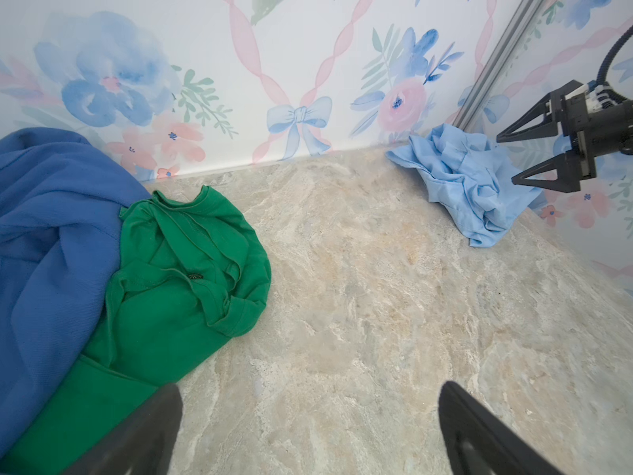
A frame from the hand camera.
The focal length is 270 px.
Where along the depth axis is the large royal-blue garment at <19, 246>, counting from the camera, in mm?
287 millimetres.

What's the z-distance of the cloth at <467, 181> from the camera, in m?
0.512 metres.

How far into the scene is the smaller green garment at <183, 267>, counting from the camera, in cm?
32.6 centimetres.

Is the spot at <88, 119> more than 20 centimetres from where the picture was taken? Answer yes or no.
Yes.

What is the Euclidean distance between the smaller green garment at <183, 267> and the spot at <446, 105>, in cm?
74.1 centimetres.

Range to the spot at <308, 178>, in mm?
542 millimetres.

